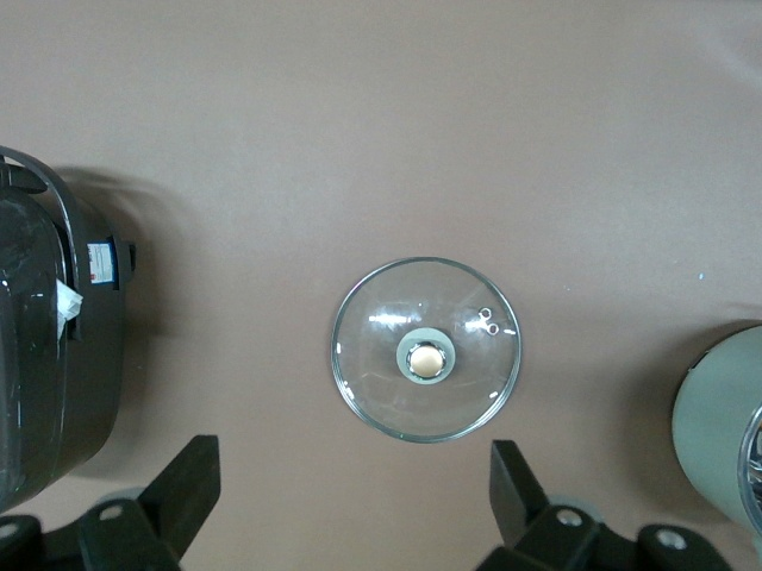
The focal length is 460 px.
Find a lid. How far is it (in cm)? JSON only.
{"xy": [426, 339], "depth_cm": 54.5}
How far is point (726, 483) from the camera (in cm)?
46.6
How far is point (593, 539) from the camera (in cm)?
9.8
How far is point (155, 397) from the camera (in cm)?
61.6
